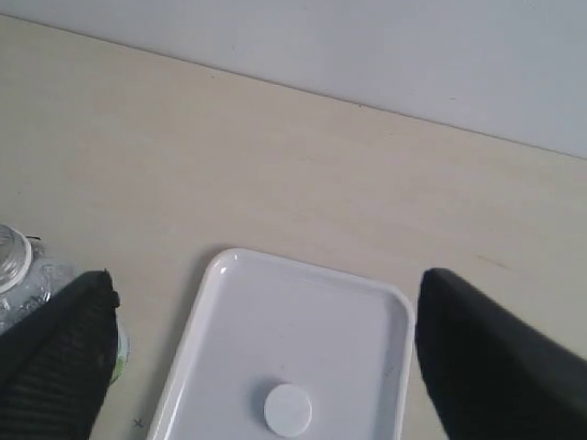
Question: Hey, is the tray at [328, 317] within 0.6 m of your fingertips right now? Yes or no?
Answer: yes

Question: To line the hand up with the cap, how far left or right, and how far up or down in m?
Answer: right: 0.022 m and down: 0.272 m

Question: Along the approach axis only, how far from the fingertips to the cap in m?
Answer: 0.238 m

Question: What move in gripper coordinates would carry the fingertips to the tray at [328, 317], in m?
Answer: right: 0.063 m, down: 0.230 m and forward: 0.305 m

